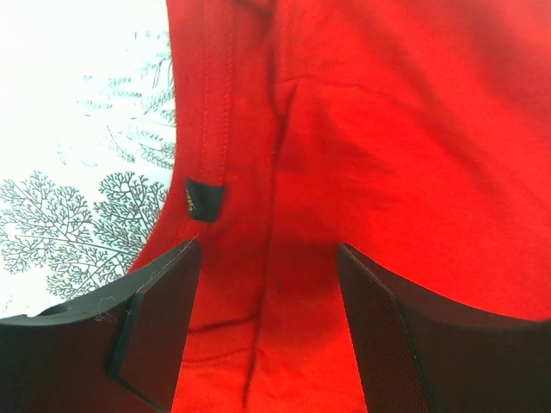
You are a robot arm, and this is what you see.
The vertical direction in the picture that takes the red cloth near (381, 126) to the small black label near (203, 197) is down.
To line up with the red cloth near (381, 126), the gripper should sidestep right.
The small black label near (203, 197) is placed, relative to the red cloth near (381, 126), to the left in this shot.
